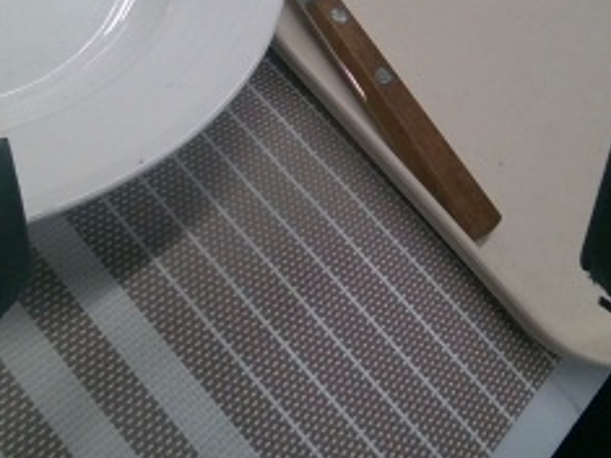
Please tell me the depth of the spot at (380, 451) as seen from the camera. about 156 millimetres
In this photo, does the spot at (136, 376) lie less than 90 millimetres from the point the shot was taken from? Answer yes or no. no
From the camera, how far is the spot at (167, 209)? about 164 millimetres
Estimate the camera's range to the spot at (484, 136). about 209 millimetres
